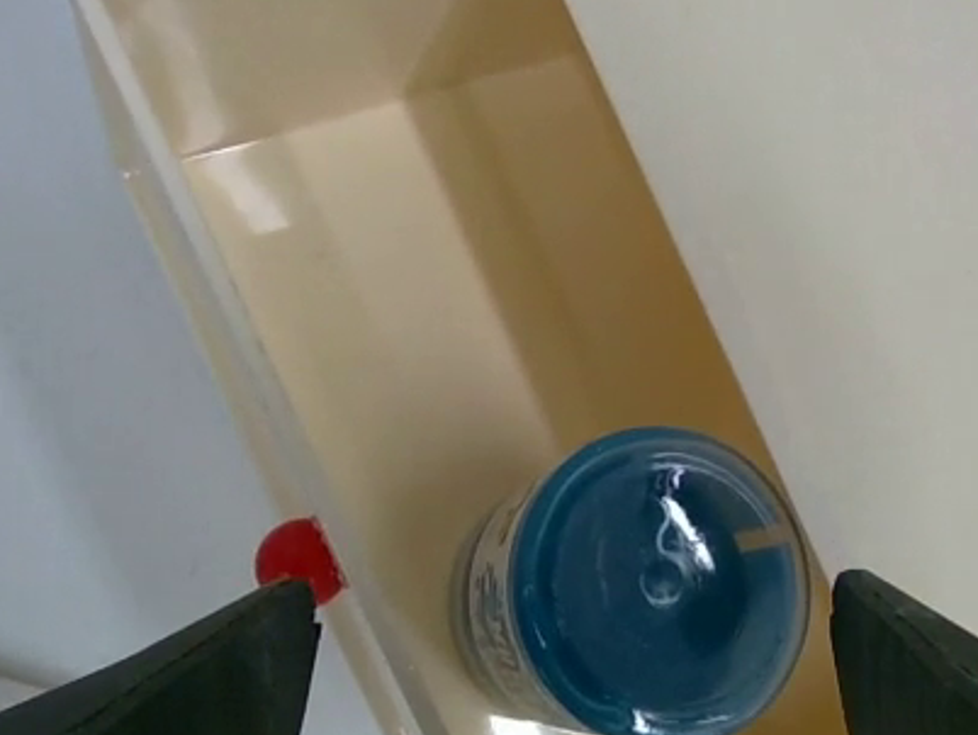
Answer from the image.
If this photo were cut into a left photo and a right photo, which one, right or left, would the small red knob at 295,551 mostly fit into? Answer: left
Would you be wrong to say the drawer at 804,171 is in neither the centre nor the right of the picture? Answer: yes
